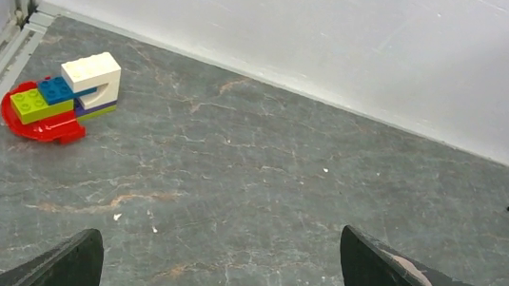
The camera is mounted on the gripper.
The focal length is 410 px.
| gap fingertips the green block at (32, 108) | 415 mm |
